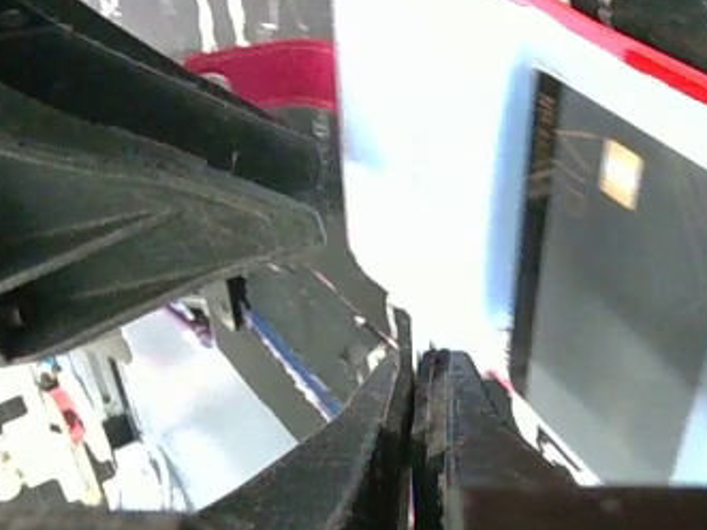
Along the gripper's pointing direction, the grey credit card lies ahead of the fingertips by 20 mm.
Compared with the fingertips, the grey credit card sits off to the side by 38 mm right.
